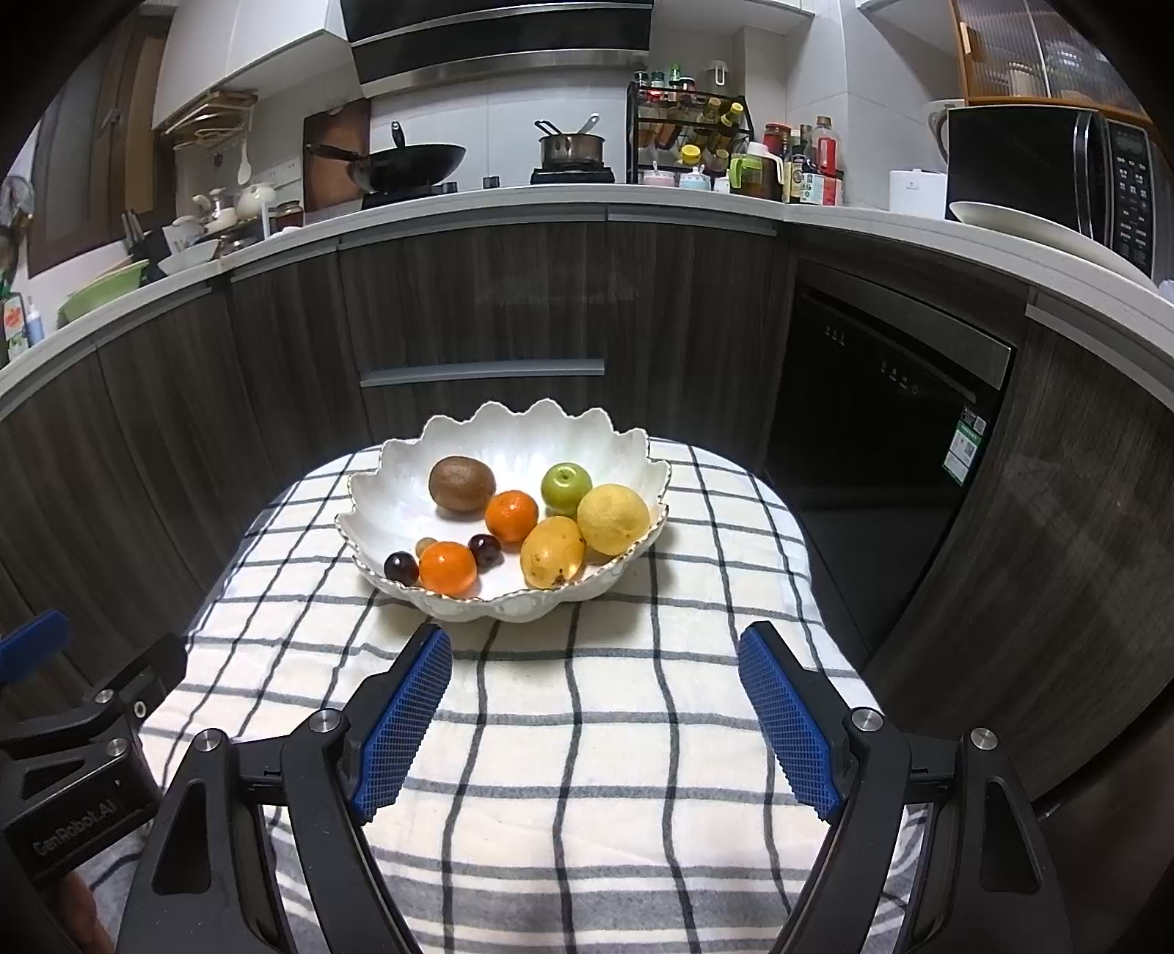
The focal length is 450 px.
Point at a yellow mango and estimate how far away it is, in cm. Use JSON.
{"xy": [552, 552], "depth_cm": 33.6}
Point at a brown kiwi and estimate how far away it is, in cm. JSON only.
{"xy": [461, 485], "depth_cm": 40.3}
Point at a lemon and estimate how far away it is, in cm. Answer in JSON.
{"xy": [613, 519], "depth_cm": 33.1}
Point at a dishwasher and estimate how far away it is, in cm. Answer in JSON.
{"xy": [888, 412], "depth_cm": 54.7}
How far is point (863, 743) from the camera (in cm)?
6.4
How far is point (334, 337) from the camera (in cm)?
88.6
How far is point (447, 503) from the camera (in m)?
0.41
